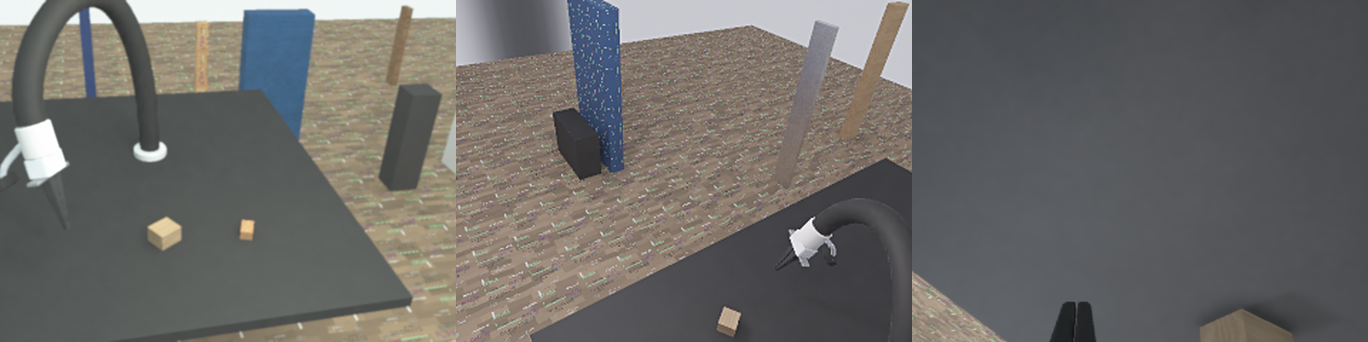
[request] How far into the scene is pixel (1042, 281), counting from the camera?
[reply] 283 mm
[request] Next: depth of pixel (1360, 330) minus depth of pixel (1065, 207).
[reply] 66 mm
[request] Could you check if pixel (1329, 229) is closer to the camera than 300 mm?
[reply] Yes
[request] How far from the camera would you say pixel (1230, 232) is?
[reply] 219 mm
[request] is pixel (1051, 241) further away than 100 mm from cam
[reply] Yes
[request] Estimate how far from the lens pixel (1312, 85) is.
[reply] 151 mm
